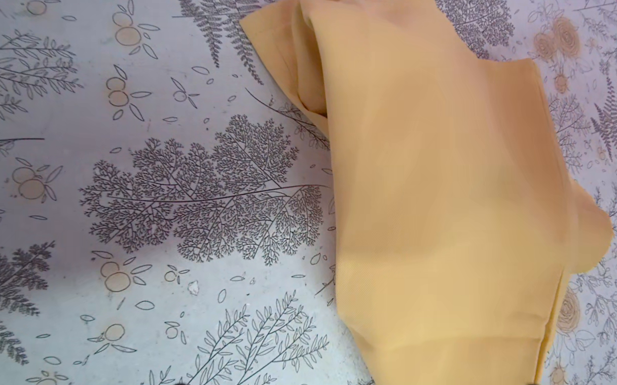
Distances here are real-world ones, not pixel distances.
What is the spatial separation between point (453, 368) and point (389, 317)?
0.059 metres

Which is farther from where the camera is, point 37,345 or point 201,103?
point 201,103

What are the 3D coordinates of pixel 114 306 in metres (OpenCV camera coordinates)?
(-0.097, 0.055, 0.191)

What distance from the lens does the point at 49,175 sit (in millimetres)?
195

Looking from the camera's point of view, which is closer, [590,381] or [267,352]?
[267,352]

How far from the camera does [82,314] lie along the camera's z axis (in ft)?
0.615

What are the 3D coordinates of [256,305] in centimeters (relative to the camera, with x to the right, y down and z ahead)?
(-2.9, 6.3, 20.7)

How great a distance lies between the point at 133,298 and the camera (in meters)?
0.194

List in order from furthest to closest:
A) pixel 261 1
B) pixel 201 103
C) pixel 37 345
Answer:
1. pixel 261 1
2. pixel 201 103
3. pixel 37 345

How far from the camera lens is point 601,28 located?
1.111 feet

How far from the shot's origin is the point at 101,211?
197mm

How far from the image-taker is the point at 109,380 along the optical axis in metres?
0.185

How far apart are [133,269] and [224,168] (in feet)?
0.228

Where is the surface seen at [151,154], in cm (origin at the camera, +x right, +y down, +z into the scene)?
(-8.6, -2.0, 20.8)

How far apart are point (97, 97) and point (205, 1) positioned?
0.085 metres

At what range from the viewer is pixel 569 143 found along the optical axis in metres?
0.295

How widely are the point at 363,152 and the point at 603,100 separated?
31.5cm

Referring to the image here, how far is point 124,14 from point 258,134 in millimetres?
96

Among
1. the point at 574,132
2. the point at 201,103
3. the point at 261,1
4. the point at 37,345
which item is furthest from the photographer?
the point at 574,132

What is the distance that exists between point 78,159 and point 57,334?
0.082 m

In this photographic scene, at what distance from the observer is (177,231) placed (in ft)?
0.670

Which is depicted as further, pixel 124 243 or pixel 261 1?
pixel 261 1

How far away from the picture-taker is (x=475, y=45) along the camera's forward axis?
282 millimetres
